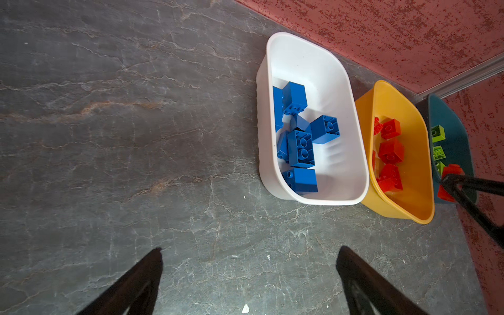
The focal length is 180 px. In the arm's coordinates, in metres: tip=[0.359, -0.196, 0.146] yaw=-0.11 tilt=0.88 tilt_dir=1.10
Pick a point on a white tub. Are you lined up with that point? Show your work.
White tub: at (313, 63)
Going straight down, the gripper lands at: (203, 240)
Offset right in the image ~ 0.168 m
Offset up in the image ~ 0.273 m
Image right, in the arm's axes = (cos(yaw), sin(yaw)) = (cos(-0.11), sin(-0.11)) = (0.994, -0.110)
Image up, in the arm's axes = (-sin(yaw), cos(yaw)) = (0.110, 0.994)
Move = offset right * image right + offset up * image up = 0.168 * (0.994, -0.110) + 0.273 * (0.110, 0.994) = (0.197, 0.253) m
Goal = tip + move = (0.359, -0.196) + (0.197, 0.253) = (0.556, 0.057) m
Length of the move = sqrt(0.197**2 + 0.253**2) = 0.321 m
Lined up (within 0.02 m)? 0.321 >= 0.02, so no
